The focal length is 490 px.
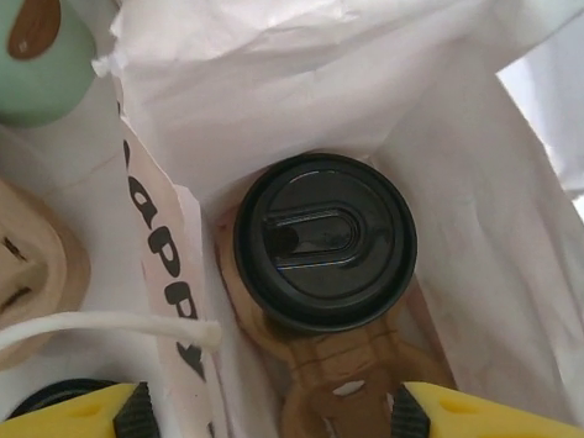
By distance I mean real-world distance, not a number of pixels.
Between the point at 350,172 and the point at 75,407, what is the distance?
0.174m

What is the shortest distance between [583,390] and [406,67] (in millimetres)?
130

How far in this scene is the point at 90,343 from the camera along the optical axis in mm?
332

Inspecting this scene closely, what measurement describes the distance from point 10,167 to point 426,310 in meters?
0.313

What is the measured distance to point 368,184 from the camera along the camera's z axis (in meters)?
0.231

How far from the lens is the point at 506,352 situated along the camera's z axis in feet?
0.728

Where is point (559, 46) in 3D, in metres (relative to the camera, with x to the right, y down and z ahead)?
(0.069, -0.045, 0.130)

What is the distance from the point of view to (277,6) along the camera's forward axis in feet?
0.355

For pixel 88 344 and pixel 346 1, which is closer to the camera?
pixel 346 1

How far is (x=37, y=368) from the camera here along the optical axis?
0.327m

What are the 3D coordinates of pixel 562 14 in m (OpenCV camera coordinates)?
(0.068, -0.052, 0.127)

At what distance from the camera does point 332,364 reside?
30.1 cm

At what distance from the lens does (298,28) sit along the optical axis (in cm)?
11.3

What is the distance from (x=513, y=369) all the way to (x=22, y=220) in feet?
0.850

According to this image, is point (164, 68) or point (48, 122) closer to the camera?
point (164, 68)

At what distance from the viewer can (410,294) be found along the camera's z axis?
12.34 inches

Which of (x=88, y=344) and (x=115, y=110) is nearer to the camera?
(x=88, y=344)

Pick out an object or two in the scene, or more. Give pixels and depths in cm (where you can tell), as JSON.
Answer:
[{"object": "white paper bag", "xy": [361, 42]}, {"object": "takeout coffee", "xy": [326, 243], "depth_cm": 22.5}, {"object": "brown carrier", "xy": [342, 389], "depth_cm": 31.0}]
